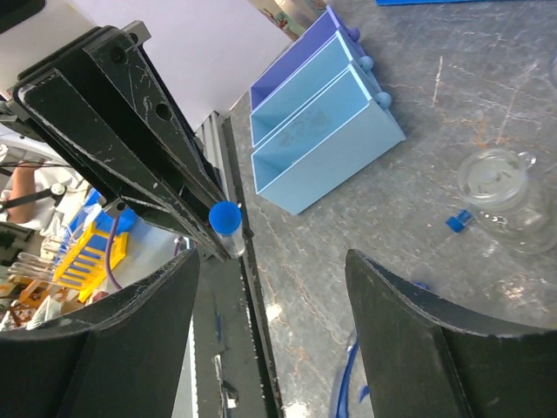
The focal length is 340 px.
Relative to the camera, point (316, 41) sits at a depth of 50 centimetres.
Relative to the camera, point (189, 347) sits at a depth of 49 centimetres.
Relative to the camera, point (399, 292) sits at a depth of 9 centimetres.
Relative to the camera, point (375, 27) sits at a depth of 49 centimetres.
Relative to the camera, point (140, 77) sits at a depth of 17 centimetres.
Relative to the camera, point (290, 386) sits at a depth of 35 centimetres.
